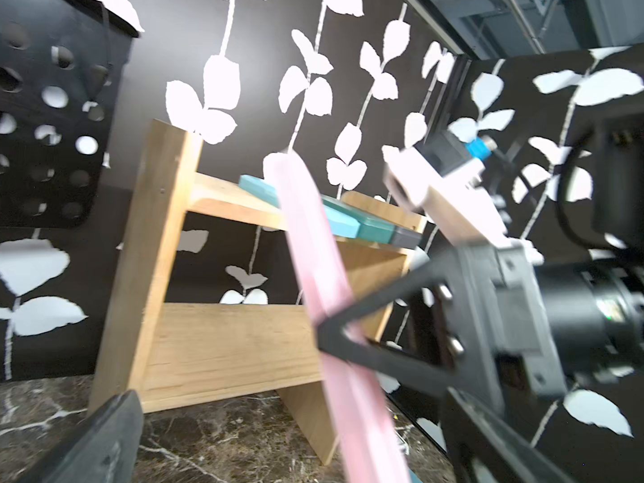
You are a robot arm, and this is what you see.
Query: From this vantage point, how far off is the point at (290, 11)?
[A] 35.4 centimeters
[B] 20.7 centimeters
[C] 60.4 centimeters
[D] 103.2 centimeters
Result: [C]
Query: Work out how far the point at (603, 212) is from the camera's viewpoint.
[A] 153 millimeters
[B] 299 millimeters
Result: [A]
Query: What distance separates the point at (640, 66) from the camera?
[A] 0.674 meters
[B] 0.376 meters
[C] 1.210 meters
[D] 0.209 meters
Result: [A]
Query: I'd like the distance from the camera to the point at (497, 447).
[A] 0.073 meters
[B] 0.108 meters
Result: [A]
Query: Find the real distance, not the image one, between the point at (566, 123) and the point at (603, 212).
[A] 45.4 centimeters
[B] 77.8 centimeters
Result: [B]
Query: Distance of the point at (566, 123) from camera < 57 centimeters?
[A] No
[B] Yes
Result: [A]
